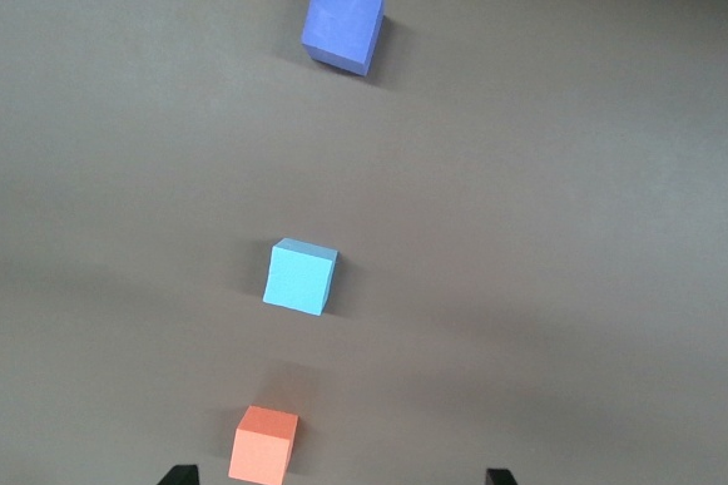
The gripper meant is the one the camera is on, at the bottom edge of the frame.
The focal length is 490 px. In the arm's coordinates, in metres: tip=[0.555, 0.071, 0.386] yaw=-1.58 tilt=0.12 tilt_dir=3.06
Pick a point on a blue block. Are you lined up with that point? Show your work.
Blue block: pixel (341, 28)
Where the gripper would land: (368, 273)
Offset right in the picture ≈ -0.019 m
Offset up in the picture ≈ 0.231 m
Picture right, in the arm's axes = (cos(yaw), sin(yaw)) = (cos(-1.58), sin(-1.58)) = (-0.009, -1.000)
Picture up, in the arm's axes = (-sin(yaw), cos(yaw)) = (1.000, -0.009)
Move = offset right × picture right + offset up × picture up = -0.019 × (-0.009, -1.000) + 0.231 × (1.000, -0.009) = (0.231, 0.017) m
Goal = tip + move = (0.555, 0.071) + (0.231, 0.017) = (0.786, 0.088) m
Distance to move = √(0.231² + 0.017²) = 0.232 m
Lined up (within 0.02 m)? 0.232 ≥ 0.02, so no
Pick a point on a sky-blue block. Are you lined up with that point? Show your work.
Sky-blue block: pixel (302, 266)
Where the gripper would land: (368, 273)
Offset right in the picture ≈ -0.063 m
Offset up in the picture ≈ 0.018 m
Picture right, in the arm's axes = (cos(yaw), sin(yaw)) = (cos(-1.58), sin(-1.58)) = (-0.009, -1.000)
Picture up, in the arm's axes = (-sin(yaw), cos(yaw)) = (1.000, -0.009)
Move = offset right × picture right + offset up × picture up = -0.063 × (-0.009, -1.000) + 0.018 × (1.000, -0.009) = (0.019, 0.063) m
Goal = tip + move = (0.555, 0.071) + (0.019, 0.063) = (0.574, 0.134) m
Distance to move = √(0.019² + 0.063²) = 0.066 m
Lined up (within 0.02 m)? 0.066 ≥ 0.02, so no
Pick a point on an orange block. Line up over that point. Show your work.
Orange block: pixel (266, 431)
Where the gripper would land: (368, 273)
Offset right in the picture ≈ -0.116 m
Offset up in the picture ≈ -0.171 m
Picture right, in the arm's axes = (cos(yaw), sin(yaw)) = (cos(-1.58), sin(-1.58)) = (-0.009, -1.000)
Picture up, in the arm's axes = (-sin(yaw), cos(yaw)) = (1.000, -0.009)
Move = offset right × picture right + offset up × picture up = -0.116 × (-0.009, -1.000) + (-0.171) × (1.000, -0.009) = (-0.170, 0.118) m
Goal = tip + move = (0.555, 0.071) + (-0.170, 0.118) = (0.385, 0.189) m
Distance to move = √((-0.170)² + 0.118²) = 0.207 m
Already lined up (within 0.02 m)? 0.207 ≥ 0.02, so no
